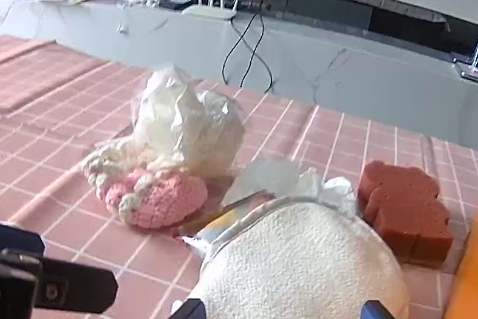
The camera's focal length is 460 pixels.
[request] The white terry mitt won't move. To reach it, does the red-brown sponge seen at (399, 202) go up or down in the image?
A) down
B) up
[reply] A
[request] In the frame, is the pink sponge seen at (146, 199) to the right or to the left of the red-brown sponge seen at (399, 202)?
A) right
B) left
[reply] B
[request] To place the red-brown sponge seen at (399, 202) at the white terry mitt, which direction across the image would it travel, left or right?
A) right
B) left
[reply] B
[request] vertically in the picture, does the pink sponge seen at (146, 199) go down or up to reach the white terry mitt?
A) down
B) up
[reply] A
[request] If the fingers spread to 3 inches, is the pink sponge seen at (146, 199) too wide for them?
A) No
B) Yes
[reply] A
